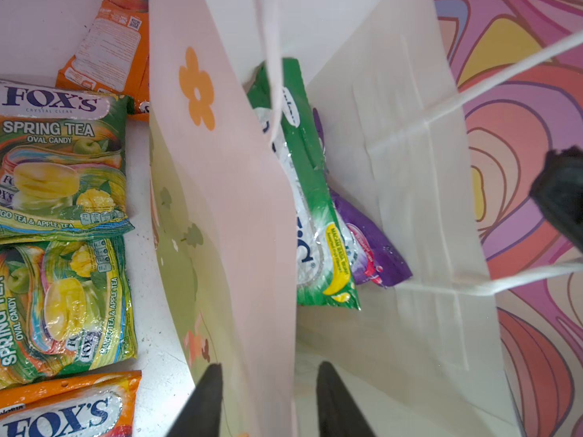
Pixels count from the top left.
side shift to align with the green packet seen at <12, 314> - 21.4 cm to the left
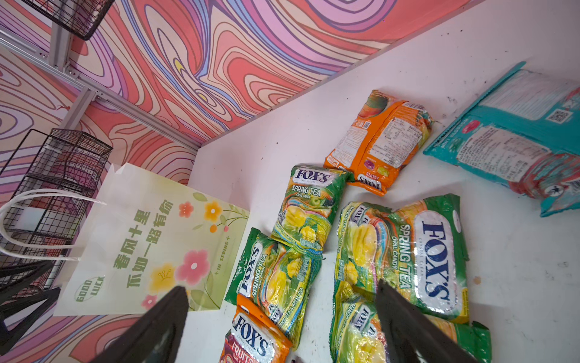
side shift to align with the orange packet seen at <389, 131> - 16.8 cm to the right
